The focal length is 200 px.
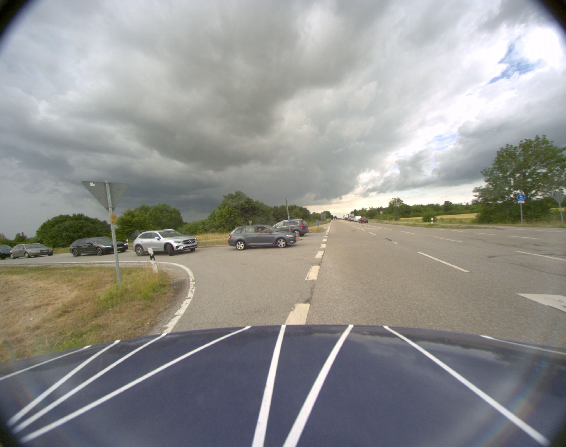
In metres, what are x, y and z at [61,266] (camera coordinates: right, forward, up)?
(-14.63, 13.03, -2.67)

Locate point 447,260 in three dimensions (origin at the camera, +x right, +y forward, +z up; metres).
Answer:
(5.58, 6.81, -1.20)

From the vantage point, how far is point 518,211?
65.9 ft

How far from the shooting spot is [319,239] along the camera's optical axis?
16226 millimetres

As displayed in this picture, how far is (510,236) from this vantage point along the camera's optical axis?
12466 millimetres

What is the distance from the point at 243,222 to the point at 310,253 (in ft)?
115

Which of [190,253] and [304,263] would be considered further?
[190,253]

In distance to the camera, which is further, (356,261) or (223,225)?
(223,225)

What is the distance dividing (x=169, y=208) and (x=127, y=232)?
9787 millimetres

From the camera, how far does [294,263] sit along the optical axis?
774cm

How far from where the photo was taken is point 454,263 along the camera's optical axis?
6.47 metres

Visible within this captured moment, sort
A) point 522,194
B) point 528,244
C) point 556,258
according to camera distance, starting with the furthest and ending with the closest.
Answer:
point 522,194
point 528,244
point 556,258

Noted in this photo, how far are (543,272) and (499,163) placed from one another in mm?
24202

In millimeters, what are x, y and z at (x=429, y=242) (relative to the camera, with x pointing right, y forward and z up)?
(8389, 11498, -957)

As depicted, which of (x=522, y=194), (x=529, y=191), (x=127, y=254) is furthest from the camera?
(x=522, y=194)

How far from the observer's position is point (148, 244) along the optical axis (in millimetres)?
12707

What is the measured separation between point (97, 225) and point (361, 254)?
58423 millimetres

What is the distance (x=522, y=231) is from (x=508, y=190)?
310 inches

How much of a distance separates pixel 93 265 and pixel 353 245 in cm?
1556

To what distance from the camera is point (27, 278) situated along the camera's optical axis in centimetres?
931

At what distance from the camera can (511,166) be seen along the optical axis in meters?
19.9

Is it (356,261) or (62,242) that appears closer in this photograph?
(356,261)

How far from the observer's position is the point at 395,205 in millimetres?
53493
